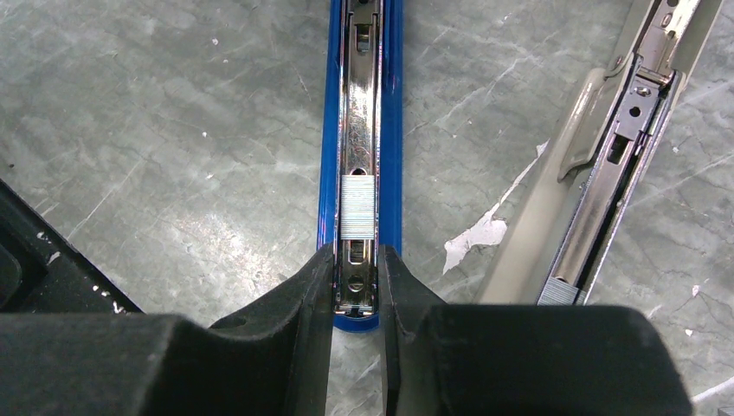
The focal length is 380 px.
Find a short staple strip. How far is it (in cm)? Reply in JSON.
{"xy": [357, 206], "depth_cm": 14.1}
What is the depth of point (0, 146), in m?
0.182
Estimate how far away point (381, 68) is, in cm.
14.7
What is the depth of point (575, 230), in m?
0.134
